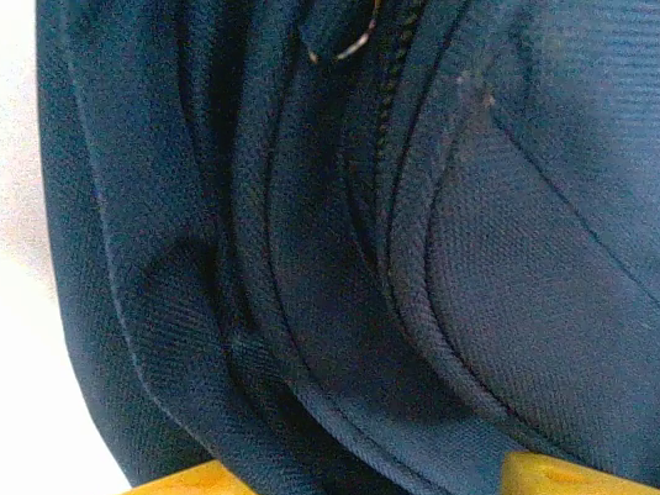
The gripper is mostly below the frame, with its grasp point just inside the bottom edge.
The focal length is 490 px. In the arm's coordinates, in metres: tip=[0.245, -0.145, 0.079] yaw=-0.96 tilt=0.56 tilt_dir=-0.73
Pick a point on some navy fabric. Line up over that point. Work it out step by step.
Navy fabric: at (396, 190)
Spot straight below the gripper: (386, 473)
Error right in the image ~ -0.001 m
Error up in the image ~ 0.054 m
Image right, in the arm's axes = (cos(yaw), sin(yaw)) = (cos(-0.96), sin(-0.96)) = (0.574, -0.819)
Image up, in the arm's axes = (-sin(yaw), cos(yaw)) = (0.819, 0.574)
Move = error right * image right + error up * image up = -0.001 * (0.574, -0.819) + 0.054 * (0.819, 0.574) = (0.044, 0.032) m
New position = tip + move = (0.245, -0.145) + (0.044, 0.032) = (0.289, -0.113) m
Length of the move = sqrt(0.044**2 + 0.032**2) = 0.054 m
Lined up before moving (within 0.02 m)? 0.054 >= 0.02, so no
